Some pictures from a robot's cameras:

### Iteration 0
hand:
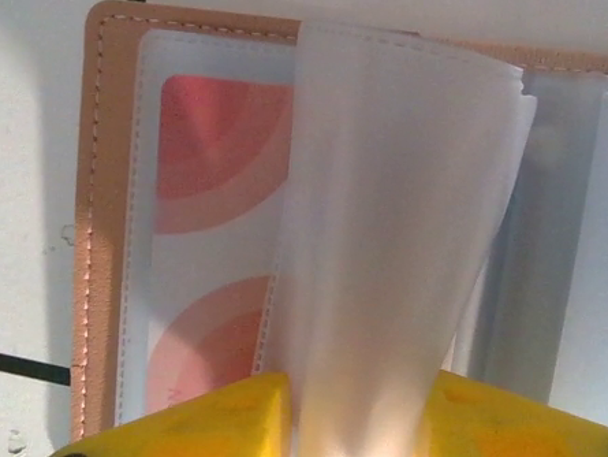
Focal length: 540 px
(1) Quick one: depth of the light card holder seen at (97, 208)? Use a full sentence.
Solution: In this image, the depth of the light card holder seen at (97, 208) is roughly 0.106 metres.

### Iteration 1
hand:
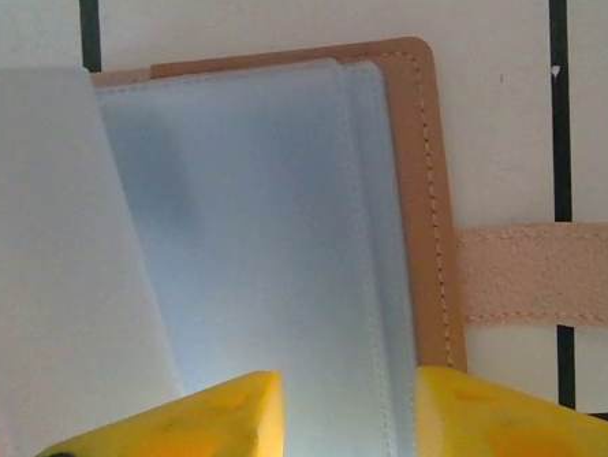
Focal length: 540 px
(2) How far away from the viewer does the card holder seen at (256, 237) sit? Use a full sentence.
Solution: In this image, the depth of the card holder seen at (256, 237) is roughly 0.111 metres.
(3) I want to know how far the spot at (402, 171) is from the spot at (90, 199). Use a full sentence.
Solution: The 3D distance between the spot at (402, 171) and the spot at (90, 199) comes to 0.063 metres.

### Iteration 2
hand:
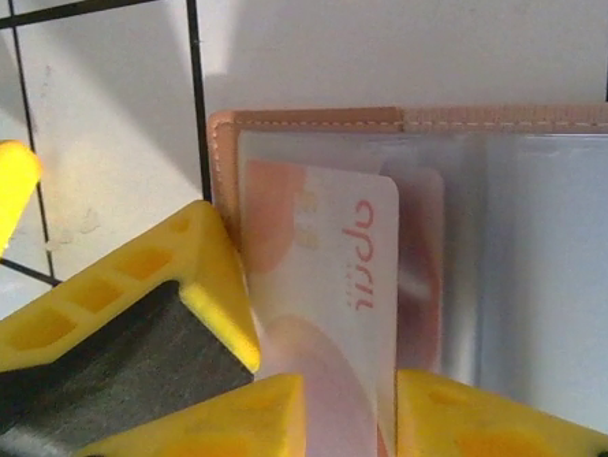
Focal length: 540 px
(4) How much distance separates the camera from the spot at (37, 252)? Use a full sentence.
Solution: The spot at (37, 252) lies at roughly 0.227 metres from the camera.

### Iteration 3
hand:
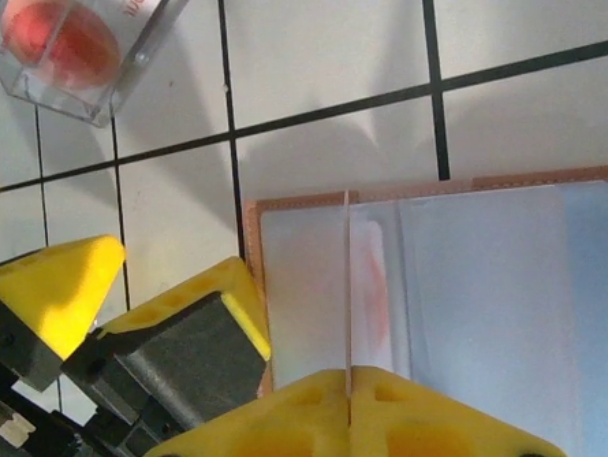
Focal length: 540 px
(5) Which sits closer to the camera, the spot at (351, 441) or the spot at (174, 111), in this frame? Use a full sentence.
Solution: Between the spot at (351, 441) and the spot at (174, 111), the lens is nearest to the spot at (351, 441).
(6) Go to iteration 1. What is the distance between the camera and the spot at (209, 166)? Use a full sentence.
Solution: The depth of the spot at (209, 166) is 0.111 metres.
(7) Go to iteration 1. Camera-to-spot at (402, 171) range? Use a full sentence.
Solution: The distance between the camera and the spot at (402, 171) comes out to 0.111 metres.
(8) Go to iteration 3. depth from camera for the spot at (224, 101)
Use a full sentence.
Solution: The distance between the lens and the spot at (224, 101) is 0.236 metres.
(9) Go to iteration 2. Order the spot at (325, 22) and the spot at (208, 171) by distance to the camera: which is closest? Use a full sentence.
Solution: Comparing the spot at (325, 22) with the spot at (208, 171), the nearer to the camera is the spot at (325, 22).
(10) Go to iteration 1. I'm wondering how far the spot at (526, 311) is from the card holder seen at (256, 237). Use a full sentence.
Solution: The distance from the card holder seen at (256, 237) to the spot at (526, 311) is 0.060 metres.
